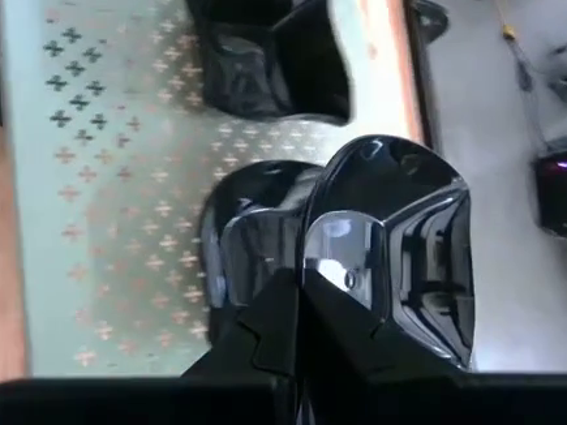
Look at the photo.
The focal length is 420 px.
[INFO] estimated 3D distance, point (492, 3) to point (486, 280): 2008 millimetres
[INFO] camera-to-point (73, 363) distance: 153 millimetres
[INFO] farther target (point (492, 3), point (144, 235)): point (492, 3)
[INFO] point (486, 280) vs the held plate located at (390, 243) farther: point (486, 280)
